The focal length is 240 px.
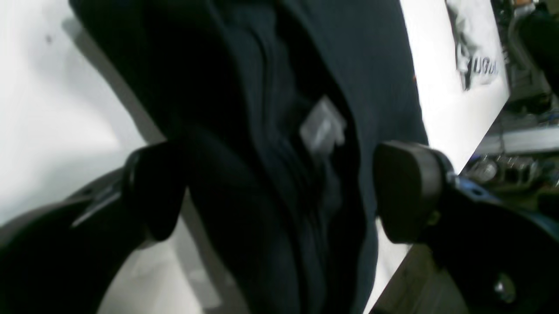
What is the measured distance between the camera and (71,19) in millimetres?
93

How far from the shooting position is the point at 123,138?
103mm

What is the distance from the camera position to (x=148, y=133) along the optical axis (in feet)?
0.316

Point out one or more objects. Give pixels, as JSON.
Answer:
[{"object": "white table", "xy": [53, 109]}, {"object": "light grey cloth", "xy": [474, 48]}, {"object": "small pale square label", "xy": [322, 129]}, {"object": "T-shirt", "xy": [270, 131]}]

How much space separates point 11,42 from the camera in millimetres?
81
